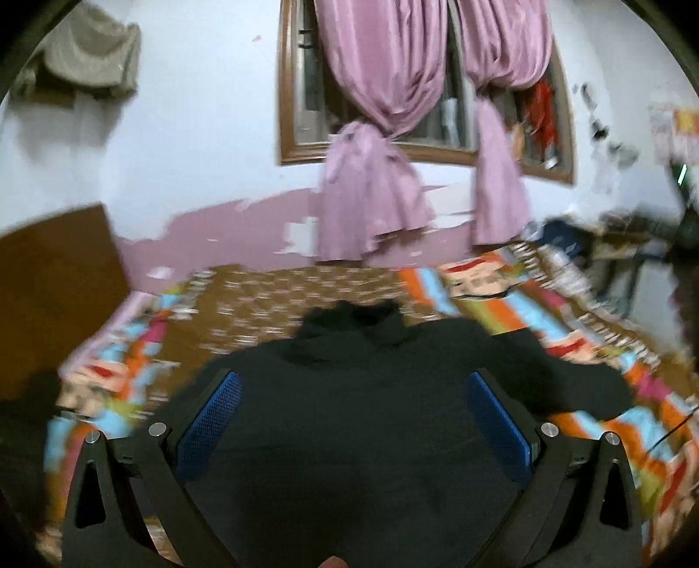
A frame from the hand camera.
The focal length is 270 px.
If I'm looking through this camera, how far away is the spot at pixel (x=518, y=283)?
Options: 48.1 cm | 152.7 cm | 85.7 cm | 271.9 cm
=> 85.7 cm
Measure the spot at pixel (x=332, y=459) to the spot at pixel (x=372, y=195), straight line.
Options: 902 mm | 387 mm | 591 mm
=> 902 mm
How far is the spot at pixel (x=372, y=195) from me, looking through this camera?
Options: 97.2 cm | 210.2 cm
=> 97.2 cm
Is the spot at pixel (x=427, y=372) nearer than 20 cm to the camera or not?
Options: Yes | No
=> No
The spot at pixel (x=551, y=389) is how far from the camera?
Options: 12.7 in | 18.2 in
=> 12.7 in
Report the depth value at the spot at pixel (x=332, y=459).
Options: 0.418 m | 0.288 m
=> 0.288 m
